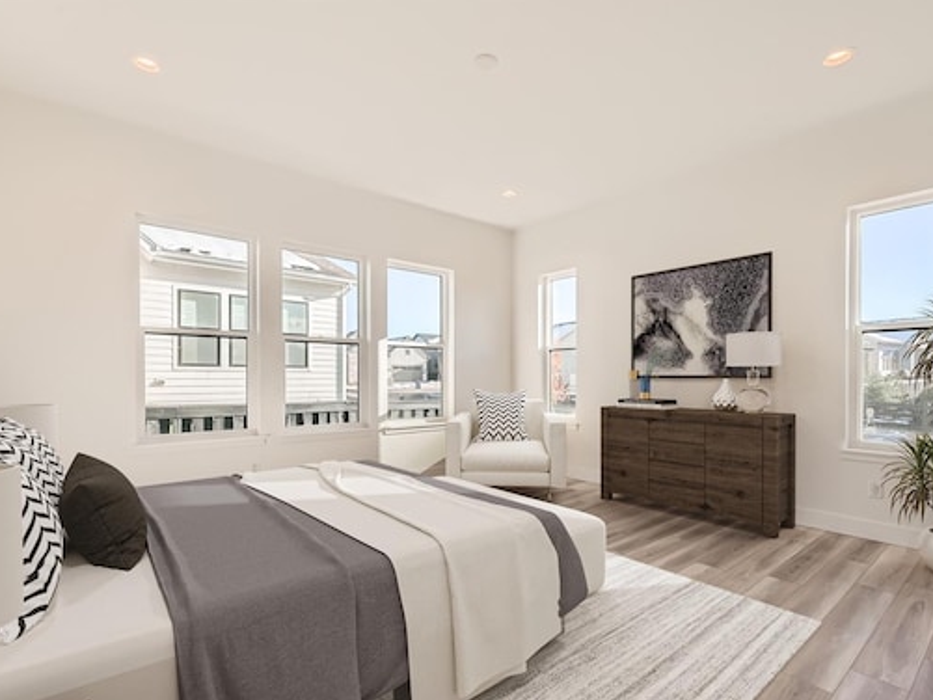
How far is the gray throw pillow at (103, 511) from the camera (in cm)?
143.8
